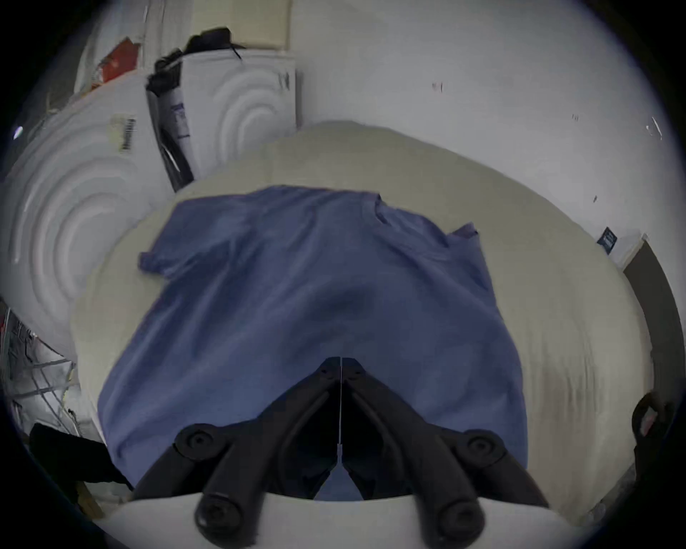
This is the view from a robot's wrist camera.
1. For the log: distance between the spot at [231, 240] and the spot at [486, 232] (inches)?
Somewhere around 15.2 in.
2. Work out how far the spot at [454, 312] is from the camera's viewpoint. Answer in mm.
It's 180 mm away.
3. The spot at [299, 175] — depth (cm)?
Estimated at 35.0 cm.
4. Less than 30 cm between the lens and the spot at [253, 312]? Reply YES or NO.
YES
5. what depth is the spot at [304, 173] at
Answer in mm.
356 mm.
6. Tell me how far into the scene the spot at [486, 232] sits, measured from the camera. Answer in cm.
28.8 cm, roughly.
